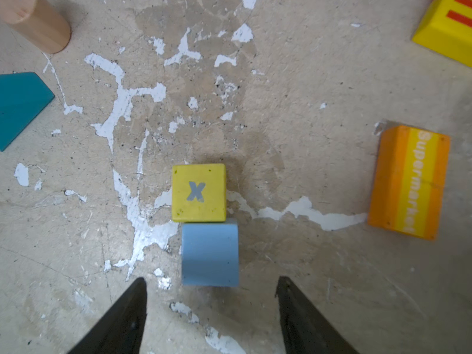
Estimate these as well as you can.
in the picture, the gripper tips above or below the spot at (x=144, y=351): above
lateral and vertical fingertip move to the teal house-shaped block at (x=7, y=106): 5.4 inches to the left, 2.6 inches up
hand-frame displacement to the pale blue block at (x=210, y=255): 0.0 inches to the right, 0.2 inches up, 0.6 inches forward
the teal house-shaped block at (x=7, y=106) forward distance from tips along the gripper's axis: 3.1 inches
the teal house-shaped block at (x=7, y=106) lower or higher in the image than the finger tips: higher
